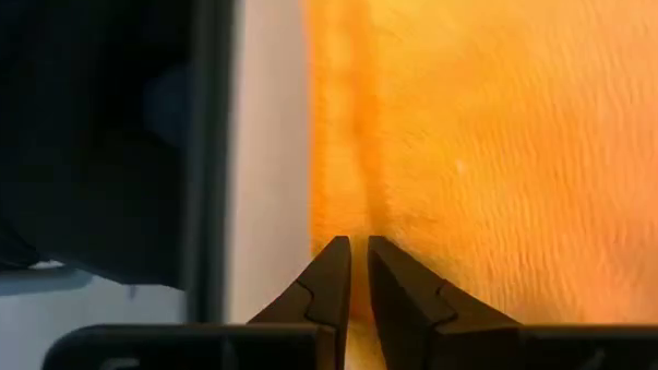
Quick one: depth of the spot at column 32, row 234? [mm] 435 mm.
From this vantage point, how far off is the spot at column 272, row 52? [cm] 14.4 cm.
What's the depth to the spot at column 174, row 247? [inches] 15.5 in.
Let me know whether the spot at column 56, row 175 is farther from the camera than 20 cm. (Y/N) Y.
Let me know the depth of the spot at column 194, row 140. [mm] 147 mm.
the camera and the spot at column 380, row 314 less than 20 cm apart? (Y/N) Y.
